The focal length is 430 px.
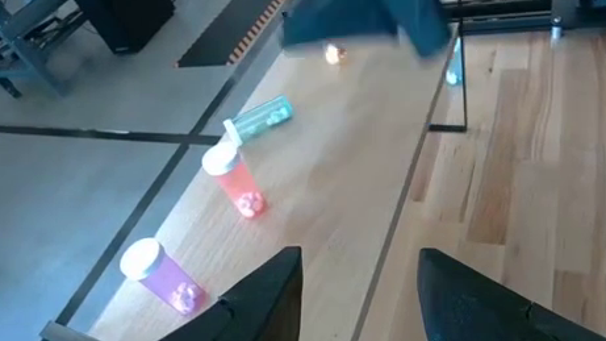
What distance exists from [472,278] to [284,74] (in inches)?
16.23

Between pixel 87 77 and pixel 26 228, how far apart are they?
4.777 feet

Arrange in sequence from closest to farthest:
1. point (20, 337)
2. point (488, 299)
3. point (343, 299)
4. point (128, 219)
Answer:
point (488, 299) → point (343, 299) → point (20, 337) → point (128, 219)

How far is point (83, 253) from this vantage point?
1.902 m

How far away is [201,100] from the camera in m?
2.482

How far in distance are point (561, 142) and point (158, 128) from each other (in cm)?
225.1

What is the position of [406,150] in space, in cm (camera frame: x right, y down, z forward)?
(8.2, -1.5, 33.3)

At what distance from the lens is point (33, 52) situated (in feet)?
10.430

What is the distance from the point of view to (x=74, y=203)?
2.188 metres

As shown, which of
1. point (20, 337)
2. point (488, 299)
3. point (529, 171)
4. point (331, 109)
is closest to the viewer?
point (488, 299)

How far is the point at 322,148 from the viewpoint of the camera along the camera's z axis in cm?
36.9

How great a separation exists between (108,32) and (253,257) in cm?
342.5

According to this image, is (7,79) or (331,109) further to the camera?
(7,79)

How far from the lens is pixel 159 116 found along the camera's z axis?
8.245ft

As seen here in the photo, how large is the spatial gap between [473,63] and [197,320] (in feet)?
2.067

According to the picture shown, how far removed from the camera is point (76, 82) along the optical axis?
3.219 metres

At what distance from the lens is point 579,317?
33.9 centimetres

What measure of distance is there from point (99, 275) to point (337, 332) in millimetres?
1778

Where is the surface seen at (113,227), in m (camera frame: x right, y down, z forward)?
(-0.850, 0.257, 1.958)

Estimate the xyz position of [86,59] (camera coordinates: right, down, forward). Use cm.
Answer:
(-168.3, -85.7, 346.1)

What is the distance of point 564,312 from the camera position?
1.137 feet

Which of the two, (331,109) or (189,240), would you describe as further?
(331,109)
